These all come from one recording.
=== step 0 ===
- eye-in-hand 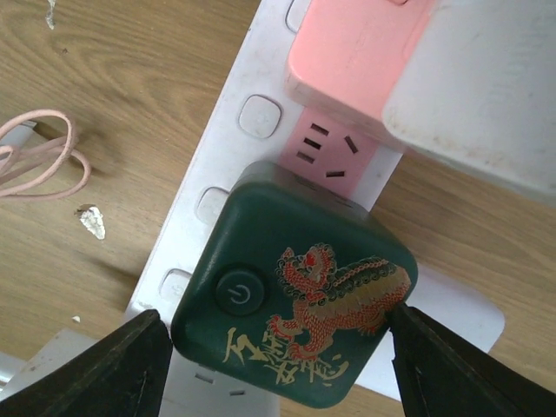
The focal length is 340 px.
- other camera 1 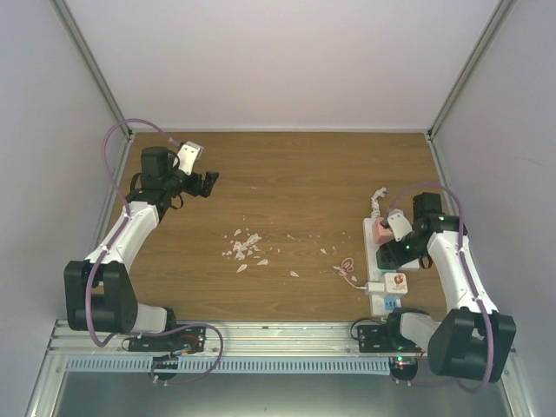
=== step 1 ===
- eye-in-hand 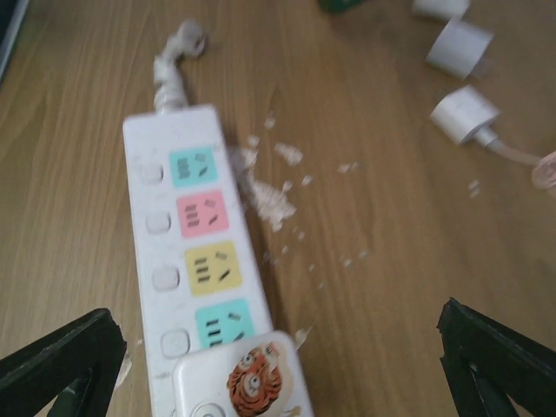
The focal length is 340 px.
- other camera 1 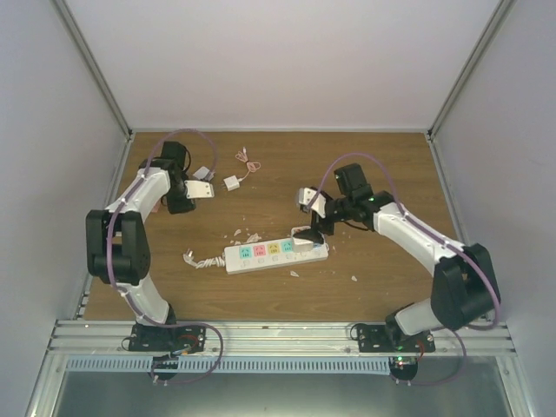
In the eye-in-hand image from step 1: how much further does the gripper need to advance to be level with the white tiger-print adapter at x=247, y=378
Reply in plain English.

About 2.8cm.

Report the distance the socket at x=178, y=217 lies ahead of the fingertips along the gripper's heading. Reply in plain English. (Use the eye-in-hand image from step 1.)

14.5cm in the pointing direction.

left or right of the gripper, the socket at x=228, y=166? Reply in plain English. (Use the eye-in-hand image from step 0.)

Going by the photo, left.

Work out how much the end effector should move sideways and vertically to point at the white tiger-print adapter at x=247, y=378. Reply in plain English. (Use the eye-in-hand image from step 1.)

Move the gripper 1.5cm to the left and 5.9cm down.

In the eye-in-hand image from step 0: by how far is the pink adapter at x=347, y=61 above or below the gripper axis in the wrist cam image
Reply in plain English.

That's 6.8cm up, gripper frame.

